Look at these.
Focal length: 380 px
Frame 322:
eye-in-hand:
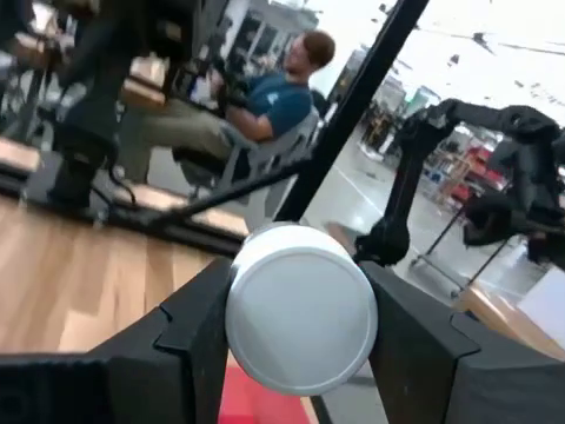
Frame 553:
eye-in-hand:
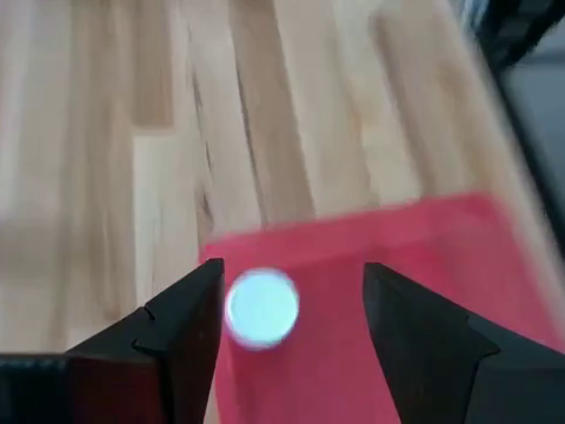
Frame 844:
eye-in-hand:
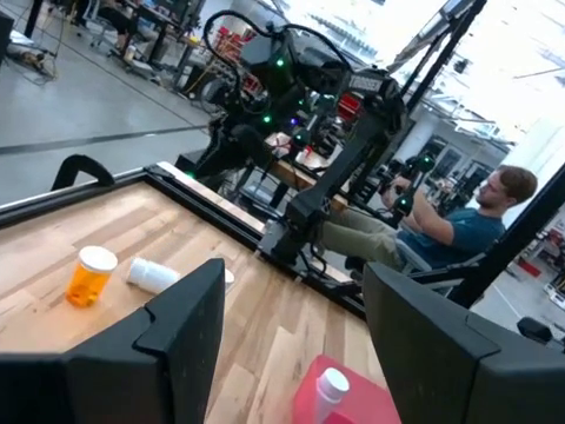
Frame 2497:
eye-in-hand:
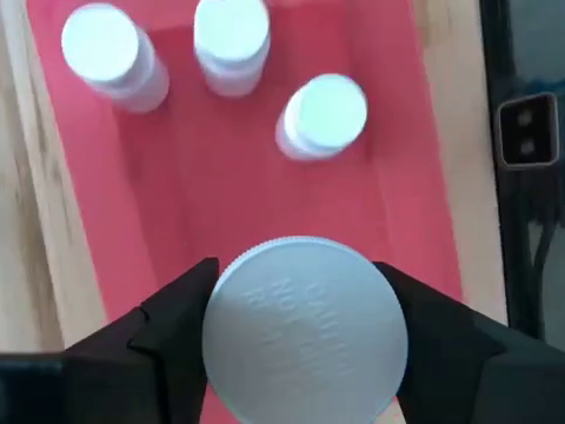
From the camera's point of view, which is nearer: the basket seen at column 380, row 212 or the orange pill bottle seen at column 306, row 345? The orange pill bottle.
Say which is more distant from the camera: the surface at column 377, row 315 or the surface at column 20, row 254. The surface at column 20, row 254.
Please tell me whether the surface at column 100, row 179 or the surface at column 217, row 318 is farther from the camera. The surface at column 100, row 179.
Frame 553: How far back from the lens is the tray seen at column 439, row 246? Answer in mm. 292 mm.
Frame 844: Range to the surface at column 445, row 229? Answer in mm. 2026 mm.
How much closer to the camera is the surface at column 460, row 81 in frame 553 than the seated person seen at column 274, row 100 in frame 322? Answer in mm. 1750 mm.
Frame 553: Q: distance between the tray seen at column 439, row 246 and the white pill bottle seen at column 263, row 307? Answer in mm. 164 mm.
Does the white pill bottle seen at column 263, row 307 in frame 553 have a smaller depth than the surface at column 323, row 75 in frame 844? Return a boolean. True
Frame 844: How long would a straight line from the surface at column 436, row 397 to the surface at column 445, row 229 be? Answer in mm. 2121 mm.
